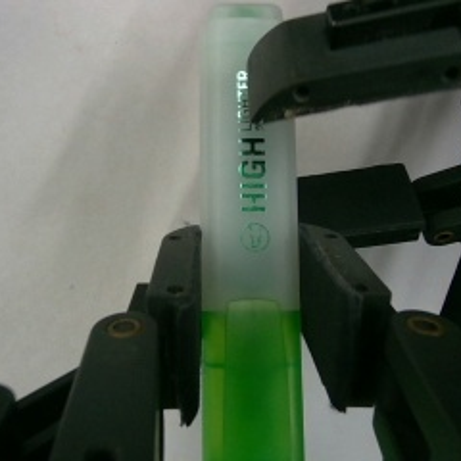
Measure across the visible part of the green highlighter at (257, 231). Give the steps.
Real size ≈ 1.9 cm
Edge pixels: (204, 233), (297, 231)
Apparent size = √((297 - 204)² + (233 - 231)²) = 93 px
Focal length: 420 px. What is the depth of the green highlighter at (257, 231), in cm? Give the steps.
Depth = focal length × real size / apparent size = 420 × 1.9 / 93 = 8.6 cm
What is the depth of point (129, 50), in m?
0.167
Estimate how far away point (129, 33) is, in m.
0.168
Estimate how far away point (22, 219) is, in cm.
15.2
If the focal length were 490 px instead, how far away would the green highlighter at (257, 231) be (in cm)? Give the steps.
Depth = focal length × real size / apparent size = 490 × 1.9 / 93 = 10.0 cm
